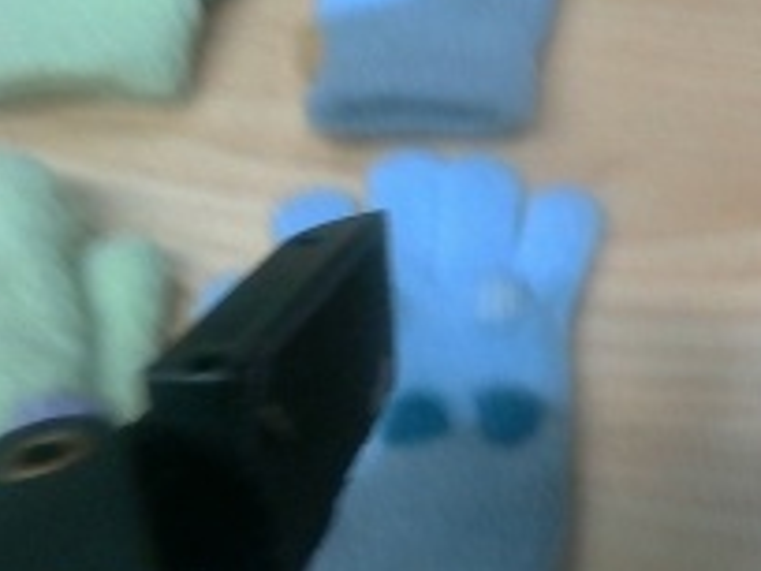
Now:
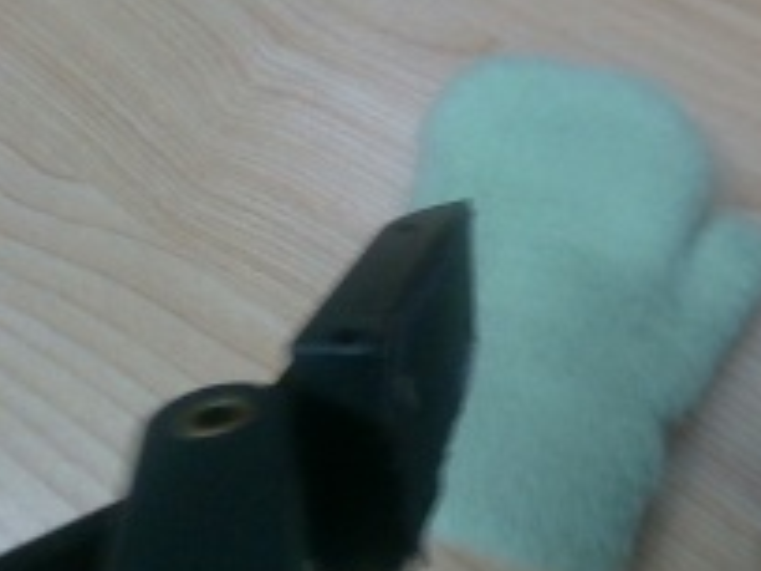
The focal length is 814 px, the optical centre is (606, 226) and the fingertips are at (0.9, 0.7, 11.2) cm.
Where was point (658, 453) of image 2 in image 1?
[196, 9]
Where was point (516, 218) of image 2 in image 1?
out of view
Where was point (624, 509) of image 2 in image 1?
[173, 33]
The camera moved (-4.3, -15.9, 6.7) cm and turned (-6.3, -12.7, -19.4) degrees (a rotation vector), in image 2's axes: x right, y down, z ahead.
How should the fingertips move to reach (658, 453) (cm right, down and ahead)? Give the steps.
Match in image 1: (196, 9)
Lens distortion: small
Corrected for the turn = (196, 9) rotated by (6.3, 12.7, 19.4) degrees = (491, -162)
Parallax in y = -162 - 453 = -615 px
Pixels from centre = -162 - 226 = -388 px
Depth = (focal length * move down - pixels from centre * move ahead) / parallax = (814 * (-15.9) - (-388) * 6.7) / (-615) = (-12942.6 - (-2599.6)) / (-615) = -10343 / (-615) = 16.8 cm
Right of the camera = (x - centre x) * depth / focal length = (658 - 606) * 16.8 / 814 = 1.1 cm
Down from the camera = (y - centre y) * depth / focal length = (453 - 226) * 16.8 / 814 = 4.7 cm
Offset = (right, down, depth) - fingertips = (1.1, 4.7, 16.8) - (0.9, 0.7, 11.2) = (0.2, 4.0, 5.6) cm
Between the fingers? no
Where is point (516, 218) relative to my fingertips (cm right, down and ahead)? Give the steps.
Match in image 1: out of view, so can't triangulate
Depth ~ 18.0 cm
Right of the camera = (x - centre x) * depth / focal length = (516 - 606) * 18.0 / 814 = -2.0 cm
Down from the camera = (y - centre y) * depth / focal length = (218 - 226) * 18.0 / 814 = -0.2 cm
Offset = (right, down, depth) - fingertips = (-2.0, -0.2, 18.0) - (0.9, 0.7, 11.2) = (-2.9, -0.9, 6.8) cm
Between the fingers? no
